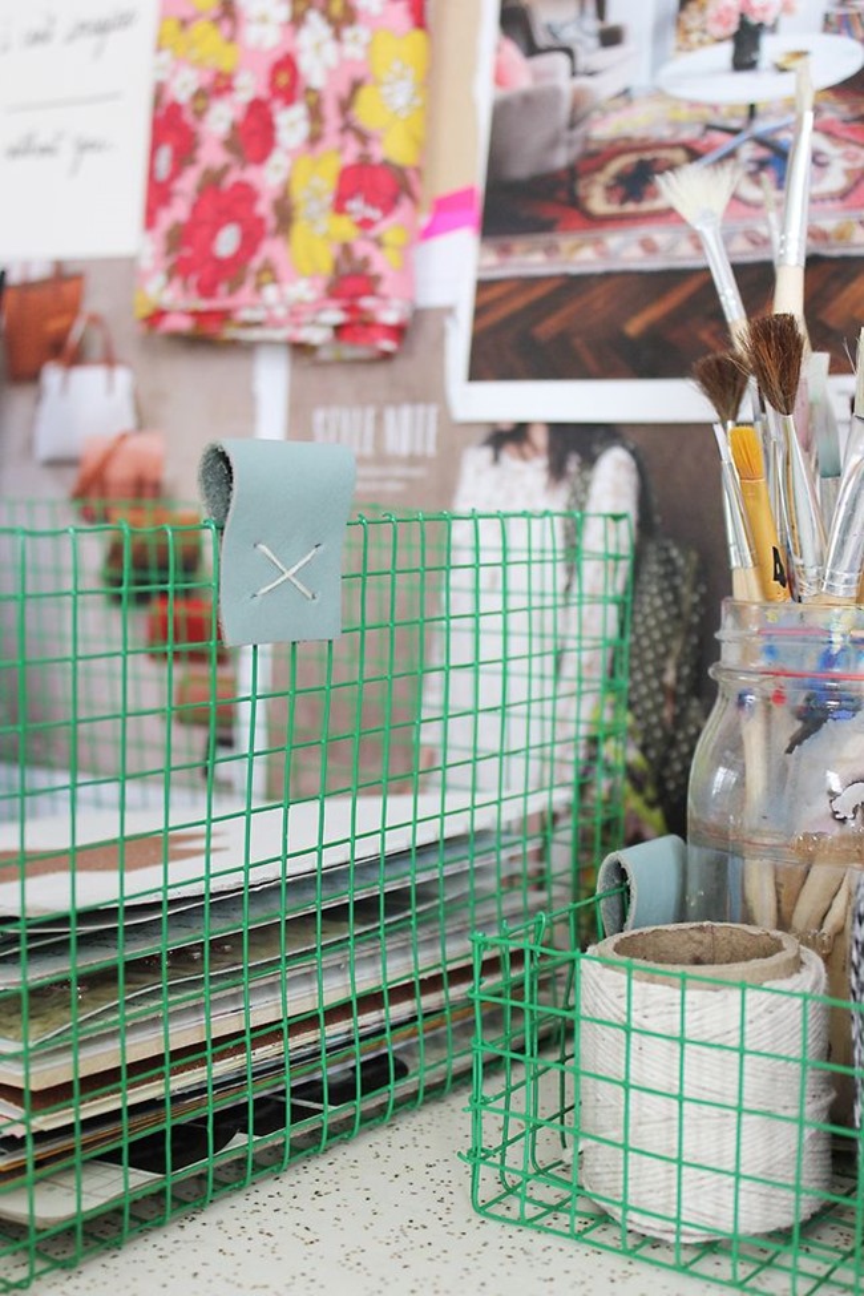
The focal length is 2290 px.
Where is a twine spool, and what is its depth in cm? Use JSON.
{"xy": [703, 1080], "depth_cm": 56.4}
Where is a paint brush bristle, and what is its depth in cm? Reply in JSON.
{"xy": [775, 358], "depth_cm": 61.7}
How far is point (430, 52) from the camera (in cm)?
79.3
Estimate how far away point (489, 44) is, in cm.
78.1
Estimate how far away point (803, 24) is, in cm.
71.5
